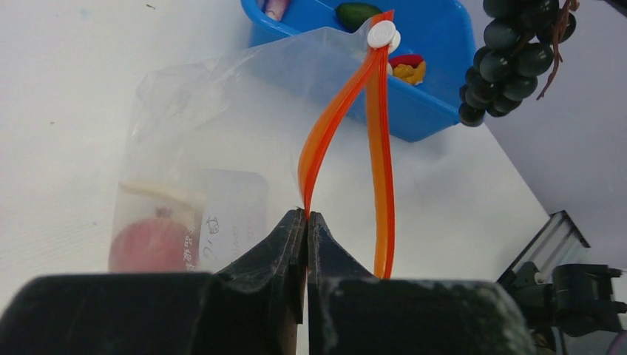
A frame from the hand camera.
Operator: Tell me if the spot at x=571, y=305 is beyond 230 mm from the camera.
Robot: Yep
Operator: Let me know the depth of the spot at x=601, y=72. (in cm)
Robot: 58 cm
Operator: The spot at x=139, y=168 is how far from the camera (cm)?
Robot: 37 cm
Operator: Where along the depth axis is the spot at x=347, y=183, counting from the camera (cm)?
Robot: 49 cm
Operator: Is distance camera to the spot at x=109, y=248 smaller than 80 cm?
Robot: Yep
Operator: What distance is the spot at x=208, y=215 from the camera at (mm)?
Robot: 378 mm
